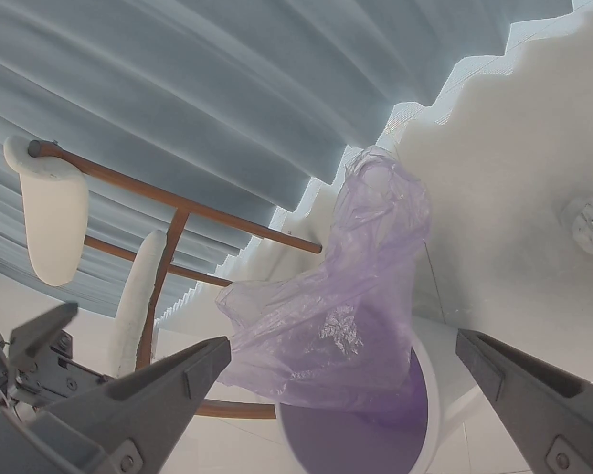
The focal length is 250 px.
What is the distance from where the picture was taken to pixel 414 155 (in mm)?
537

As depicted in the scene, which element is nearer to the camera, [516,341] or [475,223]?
[516,341]

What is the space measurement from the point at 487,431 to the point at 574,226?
0.335 meters

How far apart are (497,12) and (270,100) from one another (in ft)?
1.968

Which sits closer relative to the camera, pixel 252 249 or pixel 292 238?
pixel 292 238

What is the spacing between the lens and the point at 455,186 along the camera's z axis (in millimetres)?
424

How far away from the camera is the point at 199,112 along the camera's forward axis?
66.9 cm

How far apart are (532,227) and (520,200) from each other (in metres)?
0.055

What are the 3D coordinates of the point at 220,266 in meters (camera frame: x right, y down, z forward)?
(-0.421, 0.162, 1.371)

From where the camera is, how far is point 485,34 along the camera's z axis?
0.339 meters

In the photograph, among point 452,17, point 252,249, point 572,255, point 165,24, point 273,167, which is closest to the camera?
point 572,255

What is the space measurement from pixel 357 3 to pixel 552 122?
427 millimetres

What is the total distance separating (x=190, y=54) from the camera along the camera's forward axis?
489mm

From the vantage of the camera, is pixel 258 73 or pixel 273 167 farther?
pixel 273 167

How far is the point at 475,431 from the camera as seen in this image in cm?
25.7

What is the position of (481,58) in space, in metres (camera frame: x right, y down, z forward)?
(0.450, -0.454, 0.422)

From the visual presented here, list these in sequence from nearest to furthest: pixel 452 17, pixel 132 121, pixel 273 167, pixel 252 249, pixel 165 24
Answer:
pixel 452 17 → pixel 165 24 → pixel 132 121 → pixel 273 167 → pixel 252 249

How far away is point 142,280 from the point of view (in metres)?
0.385

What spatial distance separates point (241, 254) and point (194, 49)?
0.868m

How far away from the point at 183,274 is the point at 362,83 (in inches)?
30.95

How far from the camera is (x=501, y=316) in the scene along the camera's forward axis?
0.297 metres

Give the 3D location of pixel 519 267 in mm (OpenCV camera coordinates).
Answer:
(345, 54, 291)

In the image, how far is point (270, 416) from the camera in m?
0.411
